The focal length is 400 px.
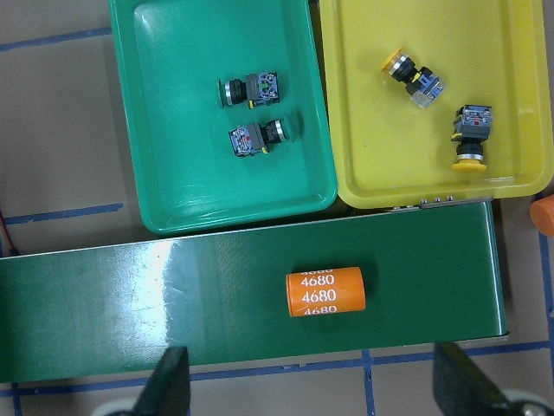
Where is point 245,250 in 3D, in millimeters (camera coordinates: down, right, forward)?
(47, -38, 465)

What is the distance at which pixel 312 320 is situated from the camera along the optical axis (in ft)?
1.517

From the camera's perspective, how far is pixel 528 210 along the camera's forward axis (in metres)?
0.514

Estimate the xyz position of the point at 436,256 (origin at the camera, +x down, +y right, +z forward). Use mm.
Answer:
(52, 178, 451)

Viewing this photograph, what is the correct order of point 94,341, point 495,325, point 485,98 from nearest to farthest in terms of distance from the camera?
point 495,325 → point 94,341 → point 485,98

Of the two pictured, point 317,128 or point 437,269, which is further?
point 317,128

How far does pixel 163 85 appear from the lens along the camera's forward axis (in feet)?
1.759

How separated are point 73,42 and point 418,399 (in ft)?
2.175

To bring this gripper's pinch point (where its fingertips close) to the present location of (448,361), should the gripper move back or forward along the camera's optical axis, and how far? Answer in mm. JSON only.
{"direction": "back", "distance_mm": 28}

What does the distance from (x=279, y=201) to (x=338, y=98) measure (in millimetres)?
150

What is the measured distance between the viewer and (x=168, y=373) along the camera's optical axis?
0.124m

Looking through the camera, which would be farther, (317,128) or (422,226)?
(317,128)

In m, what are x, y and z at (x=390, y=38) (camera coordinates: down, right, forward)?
(-0.220, 0.146, 0.518)

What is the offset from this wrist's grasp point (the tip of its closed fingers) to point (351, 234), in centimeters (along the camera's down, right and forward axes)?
(-2.9, 7.2, 29.7)

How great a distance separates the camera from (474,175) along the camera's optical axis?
0.516 metres

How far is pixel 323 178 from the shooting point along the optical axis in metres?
0.510

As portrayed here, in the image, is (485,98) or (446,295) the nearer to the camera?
(446,295)

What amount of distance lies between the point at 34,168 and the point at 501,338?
0.626m

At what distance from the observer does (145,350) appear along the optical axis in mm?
472

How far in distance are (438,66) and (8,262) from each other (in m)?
0.585

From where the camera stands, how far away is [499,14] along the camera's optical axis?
508 mm

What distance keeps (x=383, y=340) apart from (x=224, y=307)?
18.5 centimetres

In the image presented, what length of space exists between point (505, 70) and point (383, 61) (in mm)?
154

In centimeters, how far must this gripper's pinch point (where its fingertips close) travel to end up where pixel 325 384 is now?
41.4

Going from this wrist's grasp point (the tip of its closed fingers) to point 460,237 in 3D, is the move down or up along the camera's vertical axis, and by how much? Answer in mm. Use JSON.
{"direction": "up", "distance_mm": 26}

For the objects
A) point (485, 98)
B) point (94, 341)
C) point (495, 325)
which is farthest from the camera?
point (485, 98)

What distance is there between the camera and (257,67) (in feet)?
1.733
